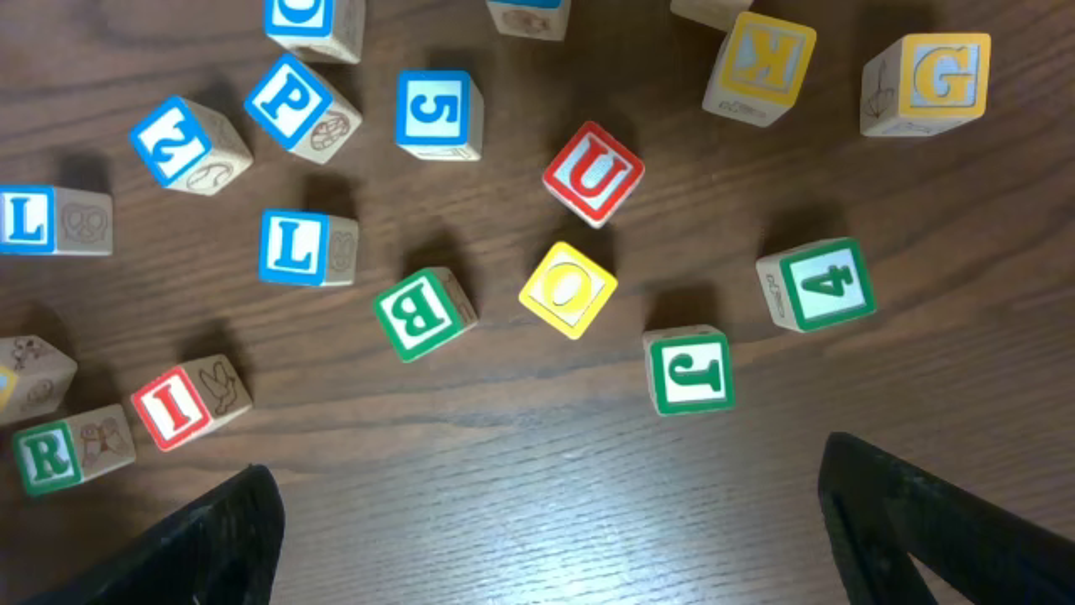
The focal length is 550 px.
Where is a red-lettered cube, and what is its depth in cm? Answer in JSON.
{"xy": [595, 173], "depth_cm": 21.5}
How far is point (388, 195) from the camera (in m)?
0.254
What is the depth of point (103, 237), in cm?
26.4
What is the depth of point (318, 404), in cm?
26.3
